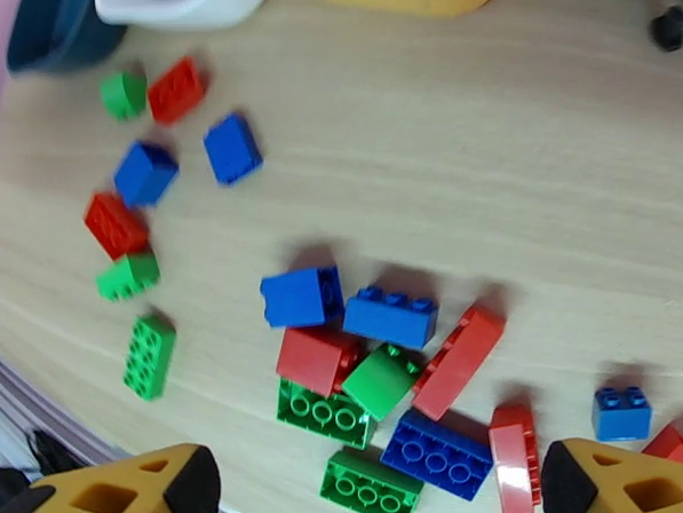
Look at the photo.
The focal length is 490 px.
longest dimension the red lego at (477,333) about 6.7 centimetres
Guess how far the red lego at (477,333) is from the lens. about 24.8 centimetres
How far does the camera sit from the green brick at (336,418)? about 28.3 centimetres
